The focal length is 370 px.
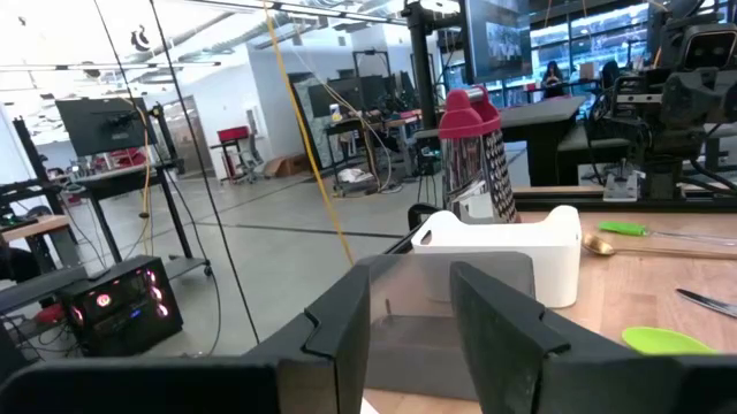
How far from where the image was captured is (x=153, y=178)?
8.516ft

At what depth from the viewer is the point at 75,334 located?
2.026 metres

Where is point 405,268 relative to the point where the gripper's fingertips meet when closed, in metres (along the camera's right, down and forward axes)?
(0.031, 0.050, 0.337)

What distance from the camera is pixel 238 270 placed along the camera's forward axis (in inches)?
120.58

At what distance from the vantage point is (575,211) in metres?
0.483

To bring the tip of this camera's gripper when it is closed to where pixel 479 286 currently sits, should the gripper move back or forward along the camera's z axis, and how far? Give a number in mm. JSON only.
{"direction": "back", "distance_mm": 23}

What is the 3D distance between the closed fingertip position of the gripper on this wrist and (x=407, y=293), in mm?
357

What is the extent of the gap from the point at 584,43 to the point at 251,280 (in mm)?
4514

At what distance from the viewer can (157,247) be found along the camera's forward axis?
3.535 m

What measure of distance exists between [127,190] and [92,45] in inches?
130.44

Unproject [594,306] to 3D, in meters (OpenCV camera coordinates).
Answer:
(0.248, 0.107, 0.411)

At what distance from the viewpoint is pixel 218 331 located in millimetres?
2196

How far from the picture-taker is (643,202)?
0.628m

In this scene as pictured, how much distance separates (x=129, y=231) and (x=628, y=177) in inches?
143.51

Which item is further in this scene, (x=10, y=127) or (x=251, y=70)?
(x=251, y=70)

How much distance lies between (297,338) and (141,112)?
3.057 metres

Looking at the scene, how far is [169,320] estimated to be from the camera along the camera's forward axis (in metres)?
2.286

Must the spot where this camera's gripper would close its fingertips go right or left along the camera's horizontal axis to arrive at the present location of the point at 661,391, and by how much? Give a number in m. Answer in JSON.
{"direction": "right", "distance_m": 0.019}

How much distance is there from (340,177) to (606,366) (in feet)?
17.377

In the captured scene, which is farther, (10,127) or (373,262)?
(10,127)

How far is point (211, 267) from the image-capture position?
318.8 centimetres

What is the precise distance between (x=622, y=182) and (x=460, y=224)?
0.403 meters

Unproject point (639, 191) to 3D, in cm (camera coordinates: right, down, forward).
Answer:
(48.4, -3.5, 66.6)

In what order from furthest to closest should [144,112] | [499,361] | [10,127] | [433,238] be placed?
[10,127], [144,112], [433,238], [499,361]

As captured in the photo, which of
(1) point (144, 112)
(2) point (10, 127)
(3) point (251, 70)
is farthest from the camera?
(3) point (251, 70)

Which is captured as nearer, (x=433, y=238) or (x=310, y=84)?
(x=433, y=238)

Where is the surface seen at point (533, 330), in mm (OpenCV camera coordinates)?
(29, 21, 66)
